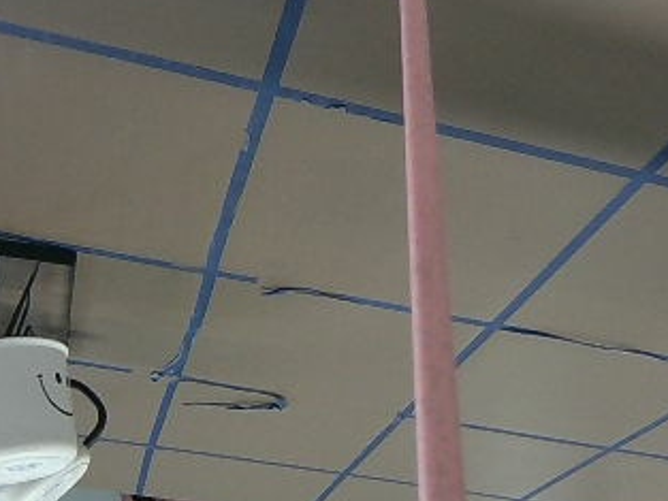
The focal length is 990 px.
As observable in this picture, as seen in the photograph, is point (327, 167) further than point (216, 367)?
No

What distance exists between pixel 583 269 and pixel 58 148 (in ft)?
1.233

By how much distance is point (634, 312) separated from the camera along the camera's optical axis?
773 mm

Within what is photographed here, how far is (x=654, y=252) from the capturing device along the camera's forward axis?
0.689 meters

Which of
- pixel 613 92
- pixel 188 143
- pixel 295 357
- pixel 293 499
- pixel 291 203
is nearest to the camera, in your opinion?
pixel 613 92

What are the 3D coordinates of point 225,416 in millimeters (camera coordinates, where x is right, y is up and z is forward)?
(-117, -179, 1064)

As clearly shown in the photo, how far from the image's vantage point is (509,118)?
0.569m

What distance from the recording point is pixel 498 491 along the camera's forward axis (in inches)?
49.09

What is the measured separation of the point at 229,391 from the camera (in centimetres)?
99.6

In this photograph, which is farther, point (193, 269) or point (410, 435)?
point (410, 435)

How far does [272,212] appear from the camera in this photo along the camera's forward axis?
2.240ft

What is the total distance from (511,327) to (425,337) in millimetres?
651

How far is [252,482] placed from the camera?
1289 millimetres

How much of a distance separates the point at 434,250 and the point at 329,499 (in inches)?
47.29

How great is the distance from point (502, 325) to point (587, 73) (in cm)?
32.2

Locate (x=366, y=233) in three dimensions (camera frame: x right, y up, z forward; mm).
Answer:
(23, 12, 700)

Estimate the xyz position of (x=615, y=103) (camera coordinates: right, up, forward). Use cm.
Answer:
(15.8, 8.3, 54.9)

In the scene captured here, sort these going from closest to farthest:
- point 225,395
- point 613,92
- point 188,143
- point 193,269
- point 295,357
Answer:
1. point 613,92
2. point 188,143
3. point 193,269
4. point 295,357
5. point 225,395

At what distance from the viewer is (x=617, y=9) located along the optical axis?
0.486 metres

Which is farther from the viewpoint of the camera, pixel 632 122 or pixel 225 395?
pixel 225 395

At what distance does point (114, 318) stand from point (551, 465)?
56.0 cm

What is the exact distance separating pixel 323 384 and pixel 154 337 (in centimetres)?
17.3

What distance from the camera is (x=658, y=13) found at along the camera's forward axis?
48.7 cm
